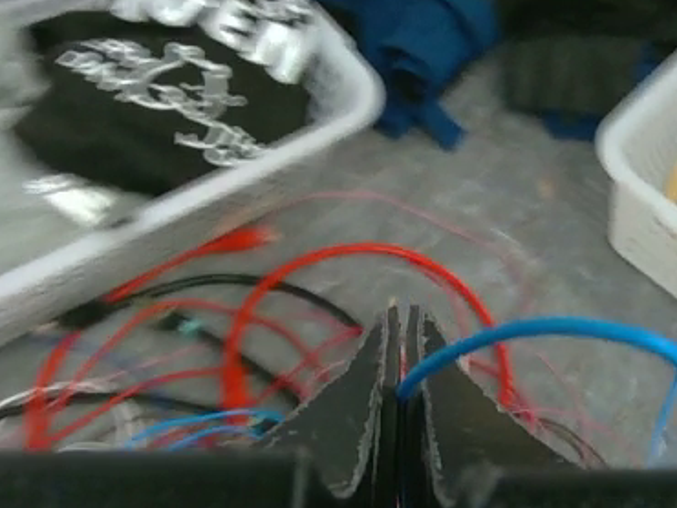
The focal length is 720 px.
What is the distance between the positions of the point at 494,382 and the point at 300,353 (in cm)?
12.7

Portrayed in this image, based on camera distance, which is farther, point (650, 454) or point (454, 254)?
point (454, 254)

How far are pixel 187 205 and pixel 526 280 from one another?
245 millimetres

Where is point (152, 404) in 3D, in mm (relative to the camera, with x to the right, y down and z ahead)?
(-109, 90, 441)

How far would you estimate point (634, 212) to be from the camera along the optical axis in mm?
463

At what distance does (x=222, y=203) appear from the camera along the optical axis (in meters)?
0.45

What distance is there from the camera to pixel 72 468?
0.04m

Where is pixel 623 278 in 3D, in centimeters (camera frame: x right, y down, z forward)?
(21.0, 1.8, 51.1)

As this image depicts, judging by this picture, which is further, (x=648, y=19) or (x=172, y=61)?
(x=648, y=19)

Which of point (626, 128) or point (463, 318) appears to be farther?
point (463, 318)

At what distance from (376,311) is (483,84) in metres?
0.25

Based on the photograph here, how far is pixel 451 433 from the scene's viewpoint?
82 millimetres

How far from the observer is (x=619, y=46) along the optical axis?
0.54 m

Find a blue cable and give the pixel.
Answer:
[604, 335]

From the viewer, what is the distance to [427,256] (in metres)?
0.51

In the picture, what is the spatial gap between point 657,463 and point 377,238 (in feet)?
0.78

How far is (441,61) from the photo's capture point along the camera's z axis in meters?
0.53

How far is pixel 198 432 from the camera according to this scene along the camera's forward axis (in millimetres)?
430
